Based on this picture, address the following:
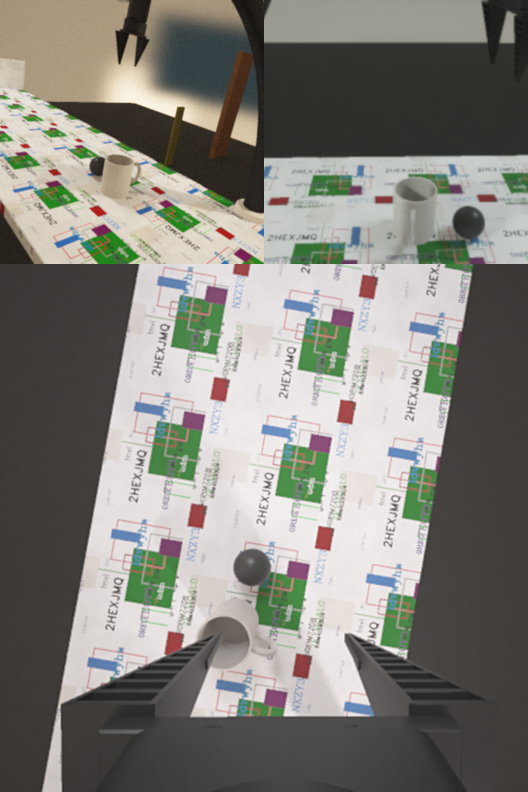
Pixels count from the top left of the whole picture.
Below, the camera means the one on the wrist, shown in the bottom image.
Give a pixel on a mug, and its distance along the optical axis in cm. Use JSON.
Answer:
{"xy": [235, 634], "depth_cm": 47.7}

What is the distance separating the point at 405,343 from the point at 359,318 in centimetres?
8.6

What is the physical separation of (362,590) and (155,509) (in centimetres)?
35.6

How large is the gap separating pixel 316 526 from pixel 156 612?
0.29 meters

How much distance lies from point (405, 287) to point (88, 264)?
1574 millimetres

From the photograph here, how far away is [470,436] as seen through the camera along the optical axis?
1246mm

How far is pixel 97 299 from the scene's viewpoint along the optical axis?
54.89 inches

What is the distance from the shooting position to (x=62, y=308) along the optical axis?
55.38 inches

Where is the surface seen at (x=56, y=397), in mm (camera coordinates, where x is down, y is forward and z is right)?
(-573, 1403, -902)

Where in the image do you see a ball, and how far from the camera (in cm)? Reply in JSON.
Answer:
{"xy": [252, 567], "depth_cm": 42.3}

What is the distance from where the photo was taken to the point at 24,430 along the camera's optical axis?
141.3 centimetres

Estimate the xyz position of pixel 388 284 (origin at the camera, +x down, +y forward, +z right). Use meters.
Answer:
(-0.396, 0.468, 0.206)

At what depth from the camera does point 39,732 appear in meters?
1.39

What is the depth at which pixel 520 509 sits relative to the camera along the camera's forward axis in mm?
1223

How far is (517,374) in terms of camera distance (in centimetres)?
123.2

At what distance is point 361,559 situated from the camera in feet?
1.53
